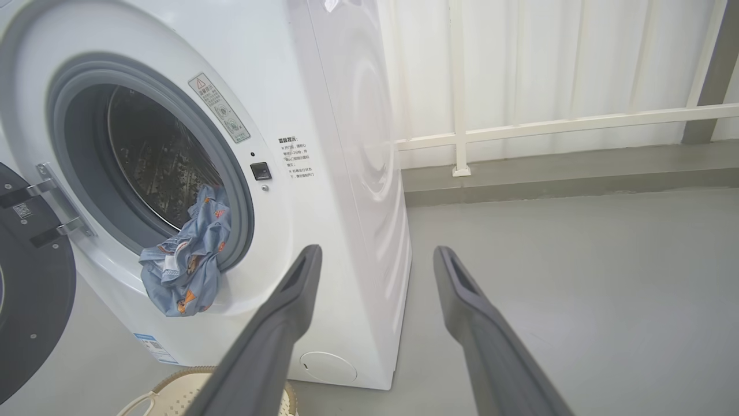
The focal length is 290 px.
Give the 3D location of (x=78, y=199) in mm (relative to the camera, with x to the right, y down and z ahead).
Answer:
(-499, -57, 473)

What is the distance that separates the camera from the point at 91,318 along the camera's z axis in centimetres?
90.7

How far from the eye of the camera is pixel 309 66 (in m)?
0.26

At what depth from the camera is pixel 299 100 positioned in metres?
0.26

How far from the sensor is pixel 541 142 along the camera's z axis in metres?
1.12

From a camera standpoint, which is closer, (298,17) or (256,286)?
(298,17)

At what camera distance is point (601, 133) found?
1.06m

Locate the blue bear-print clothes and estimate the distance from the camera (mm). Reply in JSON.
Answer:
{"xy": [184, 266], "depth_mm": 417}

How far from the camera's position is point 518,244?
0.82 metres

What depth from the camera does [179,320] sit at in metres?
0.54

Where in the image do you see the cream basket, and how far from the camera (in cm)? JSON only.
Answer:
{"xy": [172, 392], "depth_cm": 51.0}

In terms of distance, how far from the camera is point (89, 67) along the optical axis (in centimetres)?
32.6

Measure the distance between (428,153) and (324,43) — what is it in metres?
0.98

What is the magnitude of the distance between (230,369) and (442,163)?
1.25 metres

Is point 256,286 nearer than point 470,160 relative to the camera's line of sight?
Yes

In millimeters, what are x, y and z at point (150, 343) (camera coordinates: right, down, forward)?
(-495, 249, 637)

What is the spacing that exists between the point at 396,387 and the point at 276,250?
350 millimetres

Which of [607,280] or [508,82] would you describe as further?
[508,82]

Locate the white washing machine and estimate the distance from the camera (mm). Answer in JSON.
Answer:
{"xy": [324, 70], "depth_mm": 288}

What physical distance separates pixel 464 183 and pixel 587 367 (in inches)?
28.21
